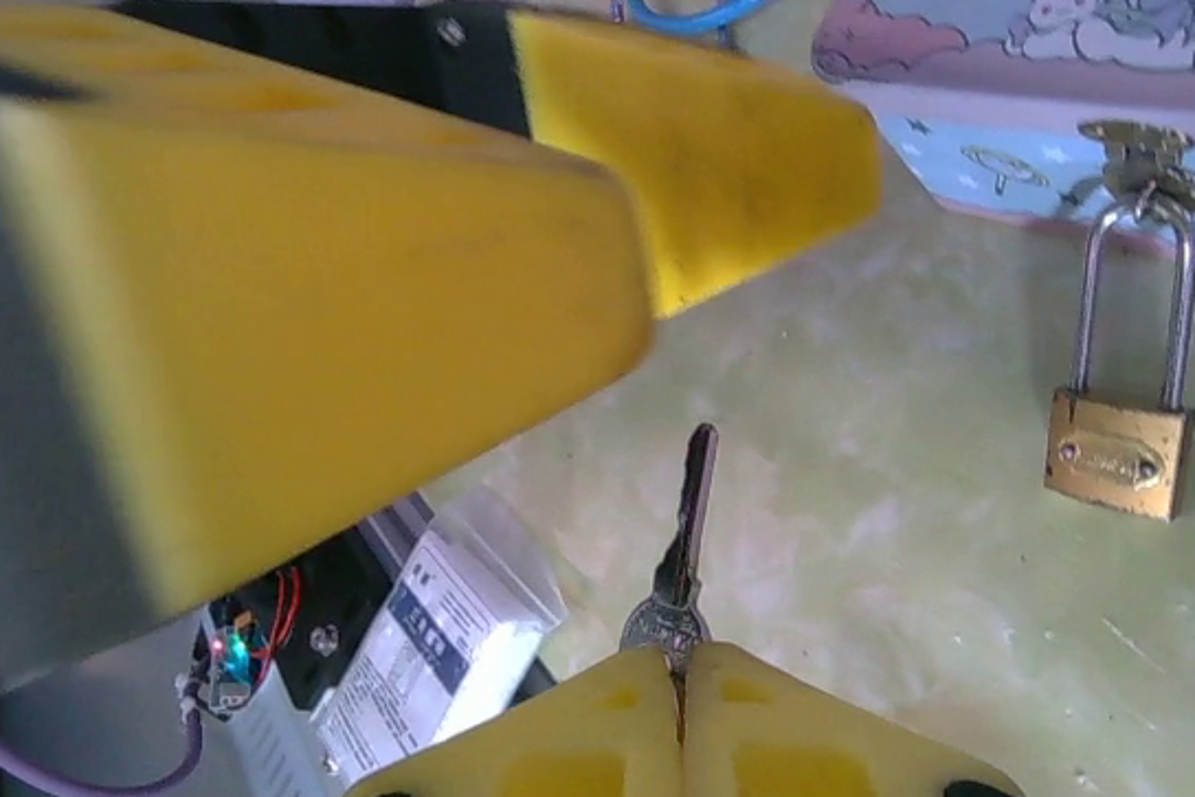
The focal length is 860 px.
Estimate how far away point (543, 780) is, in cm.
7.2
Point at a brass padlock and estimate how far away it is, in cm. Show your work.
Position in the image: (1119, 455)
Edge pixels: (1108, 506), (1158, 194)
Size in the image = sqrt((1158 - 1108)**2 + (506 - 194)**2) = 316 px
True size ~ 7.2 cm
Depth = focal length * true size / size in the image = 860 * 7.2 / 316 = 19.6 cm
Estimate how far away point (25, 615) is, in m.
0.060
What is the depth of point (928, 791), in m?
0.062
